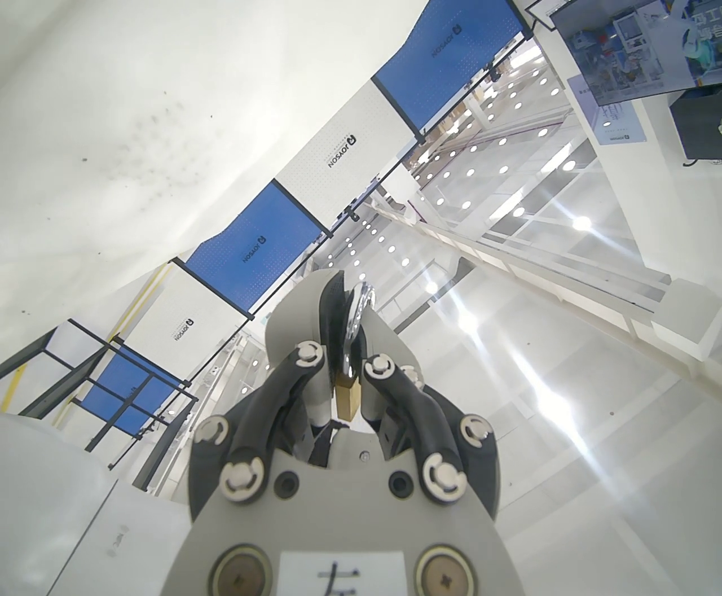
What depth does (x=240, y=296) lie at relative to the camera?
3479mm

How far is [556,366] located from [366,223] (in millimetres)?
8849

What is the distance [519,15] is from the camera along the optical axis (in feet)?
7.771

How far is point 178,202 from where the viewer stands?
0.261 meters

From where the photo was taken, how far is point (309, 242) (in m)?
3.239

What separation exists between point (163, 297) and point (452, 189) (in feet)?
36.870

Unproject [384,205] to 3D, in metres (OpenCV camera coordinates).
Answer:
(1.439, -3.983, 11.486)

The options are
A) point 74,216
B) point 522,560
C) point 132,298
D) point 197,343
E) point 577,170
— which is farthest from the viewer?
point 577,170

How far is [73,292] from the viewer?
230mm

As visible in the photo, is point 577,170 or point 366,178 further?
point 577,170

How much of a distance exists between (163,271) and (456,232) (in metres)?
9.399

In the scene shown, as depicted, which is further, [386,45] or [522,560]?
[522,560]

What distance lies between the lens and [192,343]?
3843 mm

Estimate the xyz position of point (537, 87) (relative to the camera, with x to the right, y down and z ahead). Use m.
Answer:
(7.037, -7.975, 9.549)

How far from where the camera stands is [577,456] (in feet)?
19.799

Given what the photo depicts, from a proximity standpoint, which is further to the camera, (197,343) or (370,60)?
(197,343)

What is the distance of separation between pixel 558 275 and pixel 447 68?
6.261 meters

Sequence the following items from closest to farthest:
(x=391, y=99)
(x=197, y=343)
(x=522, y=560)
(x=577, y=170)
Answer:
(x=391, y=99) → (x=197, y=343) → (x=522, y=560) → (x=577, y=170)

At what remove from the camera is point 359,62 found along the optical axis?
1.215ft

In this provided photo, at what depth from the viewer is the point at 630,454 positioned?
17.637ft

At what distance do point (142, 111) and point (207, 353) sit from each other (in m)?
4.387

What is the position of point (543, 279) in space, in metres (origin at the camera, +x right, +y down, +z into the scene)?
(5.123, -0.520, 7.040)

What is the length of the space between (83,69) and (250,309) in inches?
146.27
